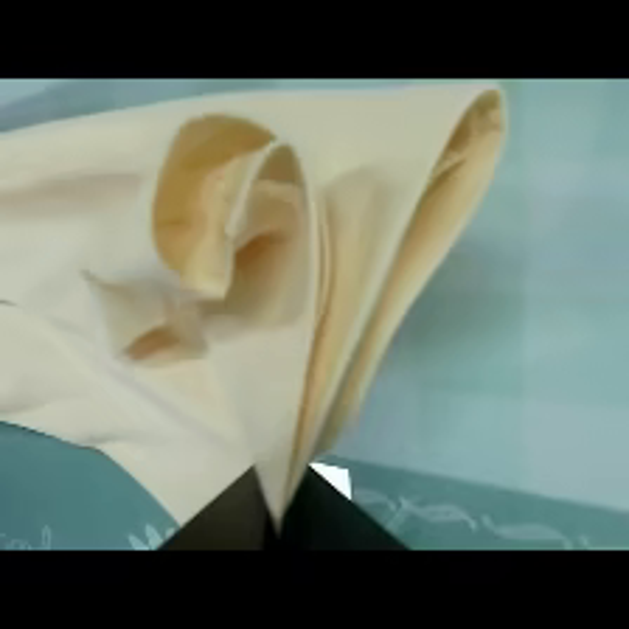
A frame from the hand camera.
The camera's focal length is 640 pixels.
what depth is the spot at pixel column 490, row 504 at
approx. 25.0 centimeters

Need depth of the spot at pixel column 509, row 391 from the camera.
approx. 22.5 centimeters

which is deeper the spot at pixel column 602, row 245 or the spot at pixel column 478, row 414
the spot at pixel column 478, row 414

